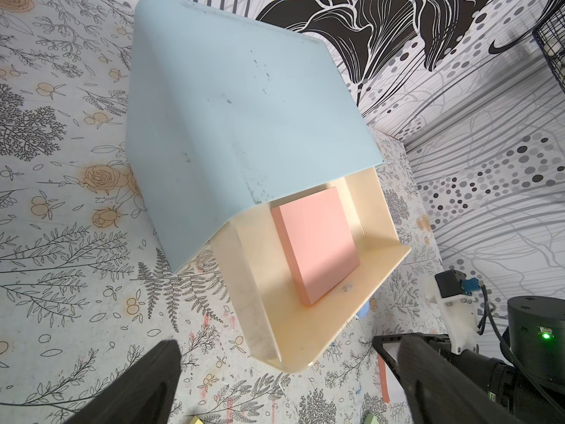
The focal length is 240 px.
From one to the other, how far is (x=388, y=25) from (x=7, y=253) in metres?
0.573

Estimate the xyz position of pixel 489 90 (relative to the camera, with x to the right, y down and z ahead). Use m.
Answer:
(0.505, -0.279, 0.579)

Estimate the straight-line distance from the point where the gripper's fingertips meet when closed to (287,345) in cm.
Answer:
6.0

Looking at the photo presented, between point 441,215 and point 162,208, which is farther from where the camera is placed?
point 441,215

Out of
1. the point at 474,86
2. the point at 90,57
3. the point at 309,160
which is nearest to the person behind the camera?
the point at 309,160

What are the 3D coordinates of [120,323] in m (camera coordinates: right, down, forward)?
(-0.140, 0.090, 0.208)

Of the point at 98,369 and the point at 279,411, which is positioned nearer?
the point at 98,369

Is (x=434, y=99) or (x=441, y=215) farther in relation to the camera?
(x=441, y=215)

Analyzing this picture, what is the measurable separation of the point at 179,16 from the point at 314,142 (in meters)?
0.106

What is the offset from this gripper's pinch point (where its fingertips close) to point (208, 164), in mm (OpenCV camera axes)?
(-40, -74, 31)

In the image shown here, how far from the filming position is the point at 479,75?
0.553 metres

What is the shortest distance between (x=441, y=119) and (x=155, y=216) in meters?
0.745

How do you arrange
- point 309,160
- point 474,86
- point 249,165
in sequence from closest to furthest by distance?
1. point 249,165
2. point 309,160
3. point 474,86

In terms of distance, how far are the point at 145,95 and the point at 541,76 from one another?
781mm

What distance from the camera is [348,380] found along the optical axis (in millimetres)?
314

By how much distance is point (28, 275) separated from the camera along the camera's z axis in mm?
188

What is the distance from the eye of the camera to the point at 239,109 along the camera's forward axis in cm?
14.0

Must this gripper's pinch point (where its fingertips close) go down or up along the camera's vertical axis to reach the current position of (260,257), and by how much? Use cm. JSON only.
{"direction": "up", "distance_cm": 1.9}

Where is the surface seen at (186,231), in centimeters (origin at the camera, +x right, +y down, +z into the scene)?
(-6.9, 1.4, 17.4)

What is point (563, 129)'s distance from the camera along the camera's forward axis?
490 millimetres

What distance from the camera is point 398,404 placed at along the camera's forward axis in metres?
0.345

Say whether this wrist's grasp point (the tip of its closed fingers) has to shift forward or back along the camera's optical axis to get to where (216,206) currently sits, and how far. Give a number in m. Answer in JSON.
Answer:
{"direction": "forward", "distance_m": 0.031}

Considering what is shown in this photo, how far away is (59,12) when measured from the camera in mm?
271

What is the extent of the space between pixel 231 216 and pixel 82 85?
0.874 ft

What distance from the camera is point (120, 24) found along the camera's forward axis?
31.0 centimetres

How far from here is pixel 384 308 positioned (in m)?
0.401

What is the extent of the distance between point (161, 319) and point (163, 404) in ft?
0.525
